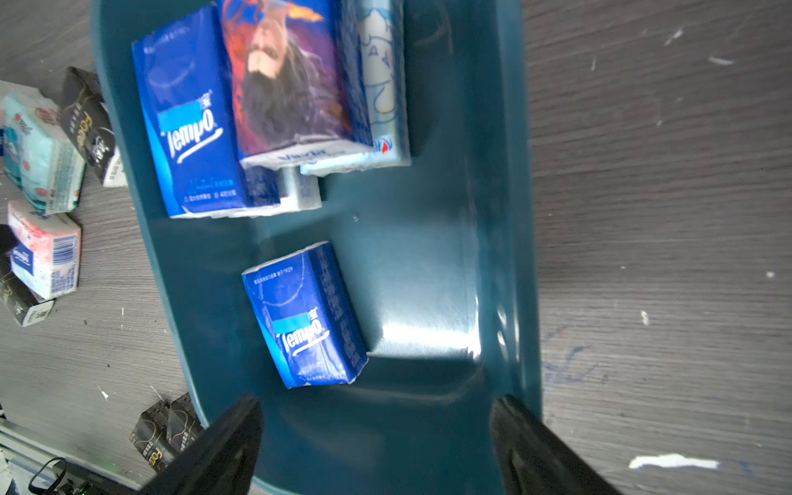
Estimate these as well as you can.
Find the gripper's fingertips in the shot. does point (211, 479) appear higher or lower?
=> In the shot, point (211, 479) appears lower than the gripper's fingertips.
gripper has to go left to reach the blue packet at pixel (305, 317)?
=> Yes
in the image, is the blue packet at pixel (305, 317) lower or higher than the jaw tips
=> In the image, the blue packet at pixel (305, 317) appears higher than the jaw tips.
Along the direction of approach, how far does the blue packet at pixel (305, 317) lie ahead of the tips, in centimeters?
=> I'd say 5.8 centimeters.
